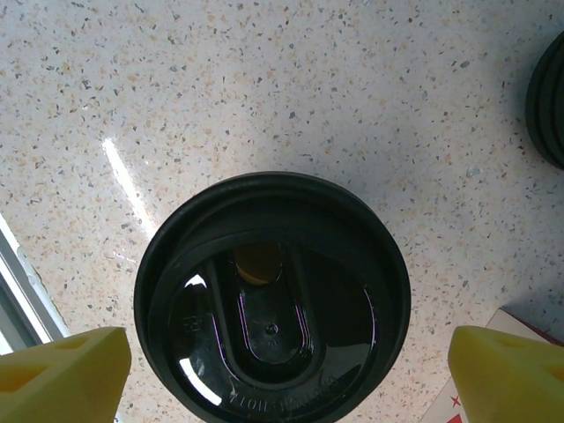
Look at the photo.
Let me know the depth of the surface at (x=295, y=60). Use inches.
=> 7.8 inches.
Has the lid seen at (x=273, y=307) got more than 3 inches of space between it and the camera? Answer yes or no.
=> Yes.
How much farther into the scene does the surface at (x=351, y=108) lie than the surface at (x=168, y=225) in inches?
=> 3.9 inches.
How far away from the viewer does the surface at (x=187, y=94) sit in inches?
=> 7.9 inches.
